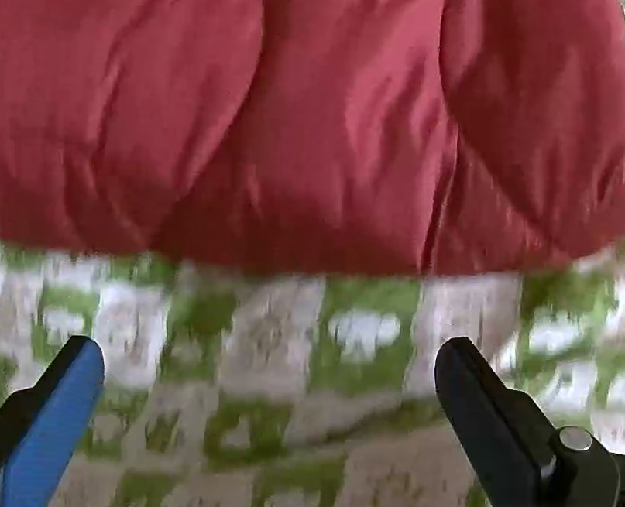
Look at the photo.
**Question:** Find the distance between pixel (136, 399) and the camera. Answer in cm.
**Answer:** Around 21.3 centimeters.

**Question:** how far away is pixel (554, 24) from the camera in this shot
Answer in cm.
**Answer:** Maybe 14.0 centimeters.

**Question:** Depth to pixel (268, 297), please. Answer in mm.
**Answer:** Pixel (268, 297) sits about 201 millimeters away.

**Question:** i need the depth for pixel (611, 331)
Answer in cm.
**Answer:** It's 15.2 centimeters away.

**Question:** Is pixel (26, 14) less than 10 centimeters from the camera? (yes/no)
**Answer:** No

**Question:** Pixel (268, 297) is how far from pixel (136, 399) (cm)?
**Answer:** Just about 8.5 centimeters.

